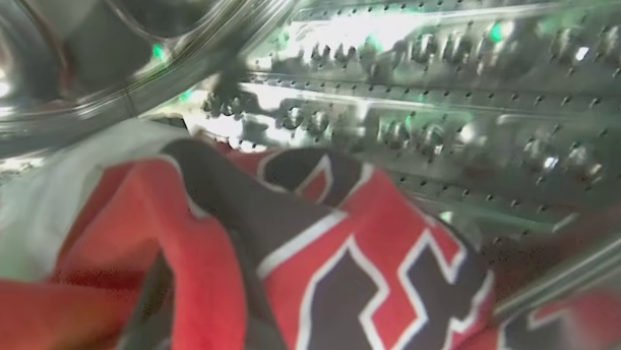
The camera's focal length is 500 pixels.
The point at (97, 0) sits 32.3cm from the camera.
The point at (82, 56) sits 34.1cm from the camera.
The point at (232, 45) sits 36.8cm from the camera.
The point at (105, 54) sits 34.8cm from the camera.
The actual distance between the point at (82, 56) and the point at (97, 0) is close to 4.1cm.
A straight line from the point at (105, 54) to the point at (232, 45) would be 9.2cm long.
